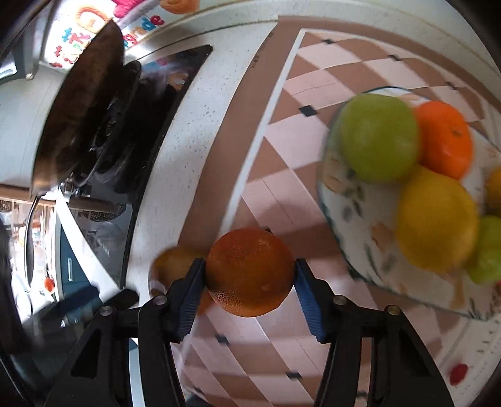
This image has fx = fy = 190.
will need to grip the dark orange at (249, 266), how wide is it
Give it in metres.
0.049 m or so.
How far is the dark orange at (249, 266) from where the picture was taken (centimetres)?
I'd estimate 9.1 cm.
